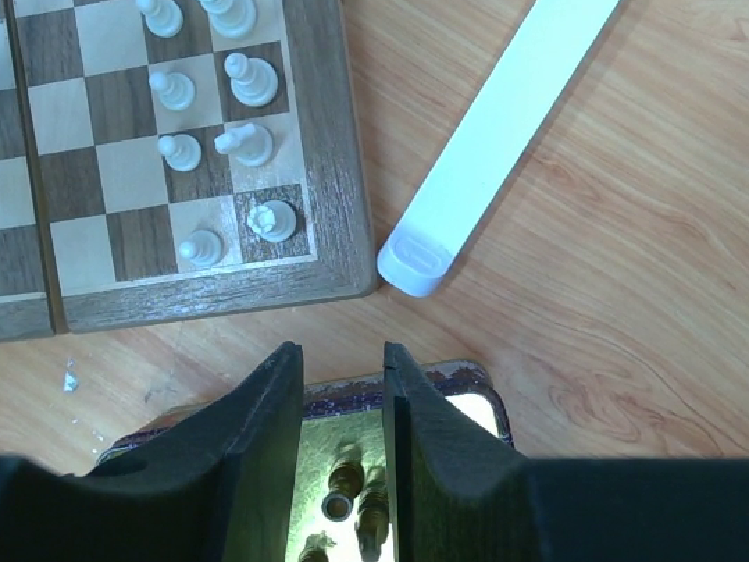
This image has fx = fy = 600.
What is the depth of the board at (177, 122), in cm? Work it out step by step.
True size ~ 14.4 cm
Edges: (35, 141), (351, 100)
Size in the image = sqrt((351 - 35)**2 + (141 - 100)**2) = 319 px
Distance from the camera = focal length * true size / size in the image = 600 * 14.4 / 319 = 27.1 cm
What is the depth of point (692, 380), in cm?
27.0
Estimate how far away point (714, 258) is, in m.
0.265
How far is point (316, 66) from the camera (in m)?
0.254
